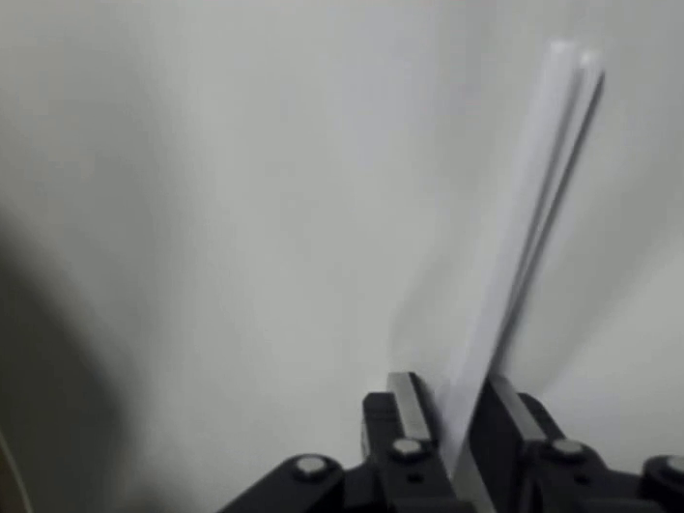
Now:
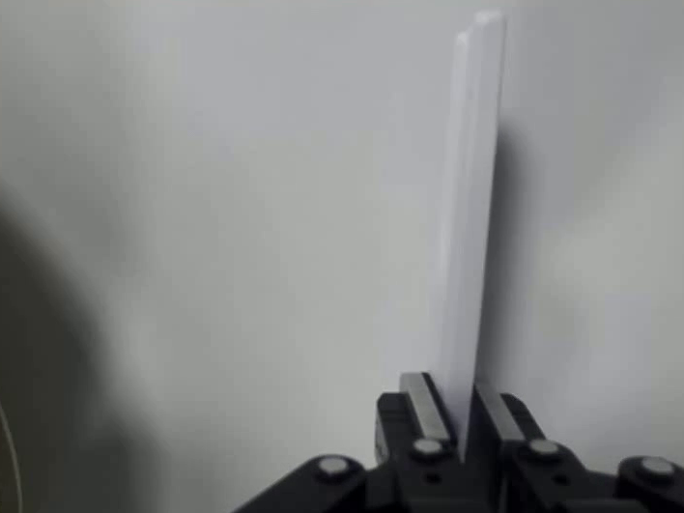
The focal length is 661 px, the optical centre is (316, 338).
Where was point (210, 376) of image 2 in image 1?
[253, 442]
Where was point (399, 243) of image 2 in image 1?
[474, 300]
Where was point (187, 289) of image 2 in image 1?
[231, 347]
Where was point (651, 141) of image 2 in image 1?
out of view
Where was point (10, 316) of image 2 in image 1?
[34, 374]
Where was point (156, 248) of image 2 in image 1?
[198, 302]
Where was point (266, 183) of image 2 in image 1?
[323, 231]
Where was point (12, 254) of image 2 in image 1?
[37, 307]
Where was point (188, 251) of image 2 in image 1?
[233, 306]
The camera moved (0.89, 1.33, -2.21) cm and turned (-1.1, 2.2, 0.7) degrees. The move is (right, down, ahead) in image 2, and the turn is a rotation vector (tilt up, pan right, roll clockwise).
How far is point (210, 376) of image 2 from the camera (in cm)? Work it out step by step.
In image 1: (253, 442)
Lens distortion: small
Without the rotation = (253, 442) rotated by (1.1, -2.2, -0.7) degrees = (229, 430)
Parallax in y = 430 − 376 = 54 px
Pixels from centre = 430 − 338 = 92 px
Depth = (focal length × move down − pixels from centre × move ahead) / parallax = (661 × 1.33 − 92 × (-2.21)) / 54 = (879.13 − (-203.32)) / 54 = 1082.45 / 54 = 20.0 cm
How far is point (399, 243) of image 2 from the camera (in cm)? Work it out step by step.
In image 1: (474, 300)
Lens distortion: small
Without the rotation = (474, 300) rotated by (1.1, -2.2, -0.7) degrees = (447, 286)
Parallax in x = 447 − 399 = 48 px
Pixels from centre = 447 − 316 = 131 px
Depth = (focal length × move right − pixels from centre × move ahead) / parallax = (661 × 0.89 − 131 × (-2.21)) / 48 = (588.29 − (-289.51)) / 48 = 877.8 / 48 = 18.3 cm
